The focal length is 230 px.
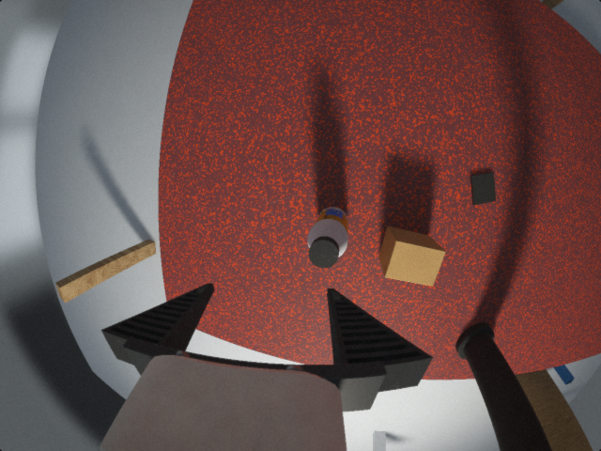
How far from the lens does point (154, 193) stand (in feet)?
4.297

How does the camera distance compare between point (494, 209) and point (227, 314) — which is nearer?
point (494, 209)

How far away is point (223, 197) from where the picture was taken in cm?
38.6

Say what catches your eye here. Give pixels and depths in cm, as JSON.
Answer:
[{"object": "tile", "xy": [483, 188], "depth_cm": 28.8}, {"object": "bottle", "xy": [328, 231], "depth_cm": 24.5}, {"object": "box", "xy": [410, 256], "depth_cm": 27.4}]

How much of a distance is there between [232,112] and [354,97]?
0.198 meters

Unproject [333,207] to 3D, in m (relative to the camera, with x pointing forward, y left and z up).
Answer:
(0.351, -0.051, 0.028)

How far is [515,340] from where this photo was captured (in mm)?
334

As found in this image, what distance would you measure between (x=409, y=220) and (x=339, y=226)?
147 mm

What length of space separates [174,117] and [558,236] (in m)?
0.811

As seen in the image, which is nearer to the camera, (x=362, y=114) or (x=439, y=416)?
(x=362, y=114)

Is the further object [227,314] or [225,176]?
[227,314]

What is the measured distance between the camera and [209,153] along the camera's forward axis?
37.1cm

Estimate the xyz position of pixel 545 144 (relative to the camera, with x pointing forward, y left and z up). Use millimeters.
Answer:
(237, -450, 149)

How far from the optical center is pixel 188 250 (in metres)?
0.430

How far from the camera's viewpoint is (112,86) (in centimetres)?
119.4

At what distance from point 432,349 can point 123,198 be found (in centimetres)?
194.7

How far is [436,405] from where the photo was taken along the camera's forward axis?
131.6cm

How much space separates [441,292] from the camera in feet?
1.143
